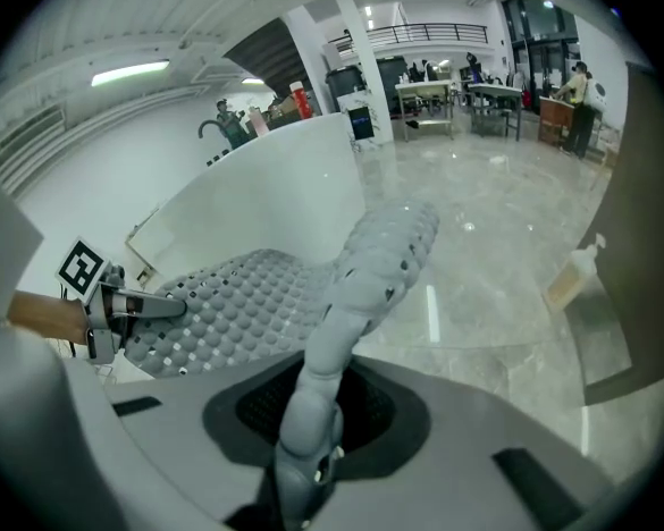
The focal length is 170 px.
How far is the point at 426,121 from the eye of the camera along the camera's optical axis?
181.5 centimetres

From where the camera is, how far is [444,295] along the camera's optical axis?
0.539 metres

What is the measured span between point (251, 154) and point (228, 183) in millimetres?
84

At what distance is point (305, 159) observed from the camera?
0.368 meters

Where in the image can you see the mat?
(350, 304)

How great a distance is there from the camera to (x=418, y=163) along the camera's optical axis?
54.54 inches

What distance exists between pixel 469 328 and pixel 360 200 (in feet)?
2.585

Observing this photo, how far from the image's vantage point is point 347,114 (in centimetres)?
186.1

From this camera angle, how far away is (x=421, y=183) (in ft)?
3.644

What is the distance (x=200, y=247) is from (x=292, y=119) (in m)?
2.635

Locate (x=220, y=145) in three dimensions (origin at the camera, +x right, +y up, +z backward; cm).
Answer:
(-264.9, 291.0, -314.0)

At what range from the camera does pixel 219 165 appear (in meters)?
0.269

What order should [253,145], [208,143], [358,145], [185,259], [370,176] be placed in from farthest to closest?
[208,143] > [358,145] > [370,176] > [185,259] > [253,145]

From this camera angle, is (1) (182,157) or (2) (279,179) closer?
(2) (279,179)

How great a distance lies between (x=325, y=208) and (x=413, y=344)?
489mm

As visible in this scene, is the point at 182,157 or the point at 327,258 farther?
the point at 182,157

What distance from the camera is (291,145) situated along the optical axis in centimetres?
31.0

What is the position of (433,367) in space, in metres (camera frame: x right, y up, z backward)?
(0.292, -0.289, -0.407)
